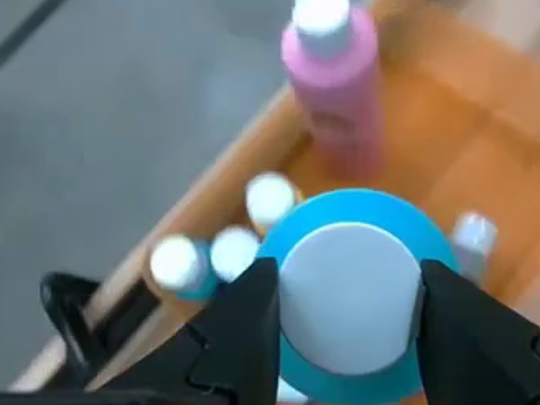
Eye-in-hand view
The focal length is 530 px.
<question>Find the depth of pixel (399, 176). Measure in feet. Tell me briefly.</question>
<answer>Measured from the camera, pixel (399, 176) is 1.2 ft away.</answer>
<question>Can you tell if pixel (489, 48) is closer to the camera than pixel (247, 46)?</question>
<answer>Yes</answer>
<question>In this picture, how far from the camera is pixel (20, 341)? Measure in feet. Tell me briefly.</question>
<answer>The range from the camera to pixel (20, 341) is 4.5 ft.</answer>
